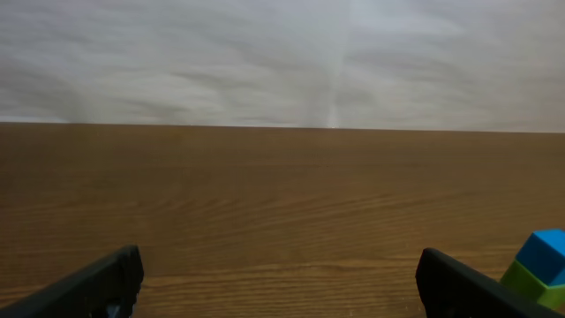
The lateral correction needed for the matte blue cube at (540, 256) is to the right.
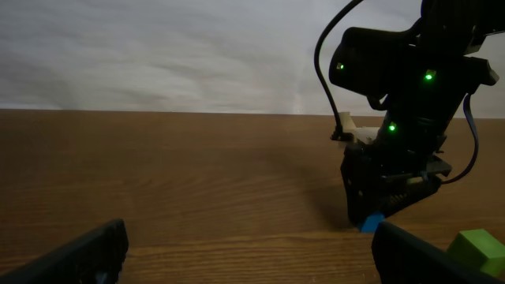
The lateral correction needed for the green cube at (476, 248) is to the right.
